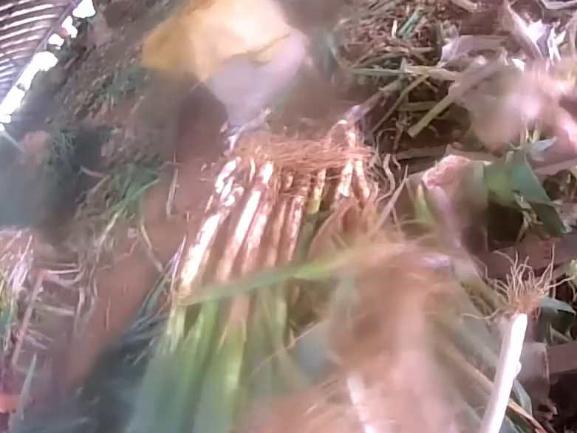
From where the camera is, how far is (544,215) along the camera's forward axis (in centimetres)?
67.6

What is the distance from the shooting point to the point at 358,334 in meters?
0.568

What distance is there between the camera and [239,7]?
1.546 metres

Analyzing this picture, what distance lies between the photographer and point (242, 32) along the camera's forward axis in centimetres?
159.3

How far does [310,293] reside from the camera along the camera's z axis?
651mm

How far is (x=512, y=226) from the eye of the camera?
2.995 feet

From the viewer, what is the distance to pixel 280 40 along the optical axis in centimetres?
173.8

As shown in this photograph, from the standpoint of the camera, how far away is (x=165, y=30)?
1.576 metres
